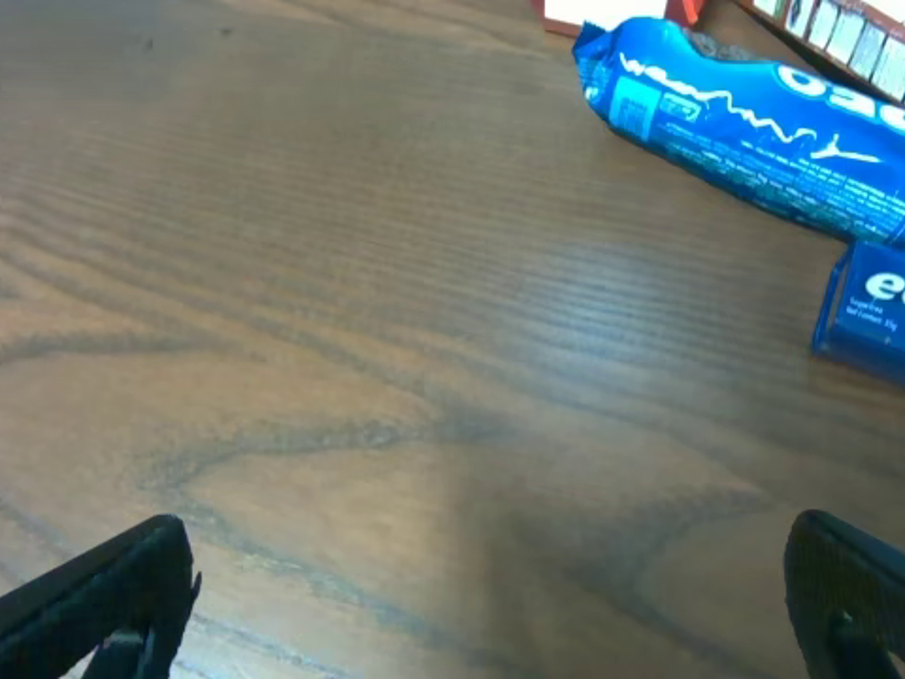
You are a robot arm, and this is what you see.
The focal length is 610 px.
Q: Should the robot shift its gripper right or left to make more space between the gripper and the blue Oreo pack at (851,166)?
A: Left
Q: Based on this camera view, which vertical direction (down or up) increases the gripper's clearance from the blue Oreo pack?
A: Down
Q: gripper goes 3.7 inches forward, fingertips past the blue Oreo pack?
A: No
